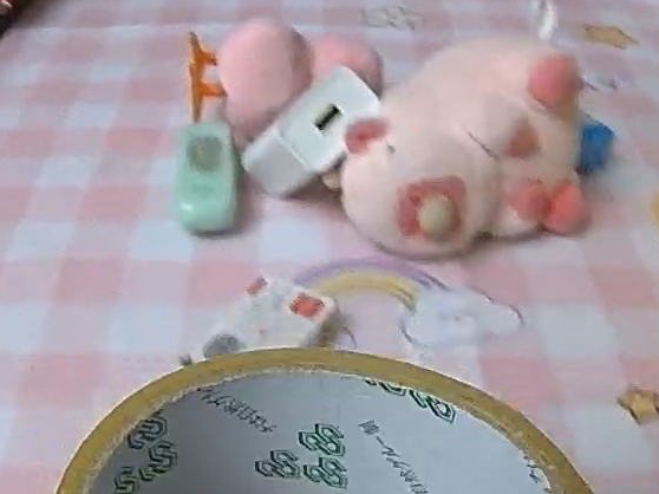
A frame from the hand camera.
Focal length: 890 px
Query: Were the wrist camera rolled upside down about its lens axis, would the yellow tape roll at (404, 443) show up to the left or right of the white charger?
[A] right [B] left
Result: B
Query: In a depth map from this camera where larger values mean farther, would the pink plush pig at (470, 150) have a larger value than the yellow tape roll?
[A] no [B] yes
Result: B
Query: Suppose the image is a map with north at the top. Is the pink plush pig north of the yellow tape roll?
[A] no [B] yes
Result: B
Query: If a sensor reports each object's distance from the lens in meters, which reading would be higher, the yellow tape roll or the white charger?
[A] the yellow tape roll [B] the white charger
Result: B
Query: In a swap of the pink plush pig and the white charger, is the pink plush pig's trip across the image toward the right or left?
[A] left [B] right
Result: A
Query: Which direction, left or right, would you tug the pink plush pig to get it farther from the middle of the image?
[A] left [B] right
Result: B
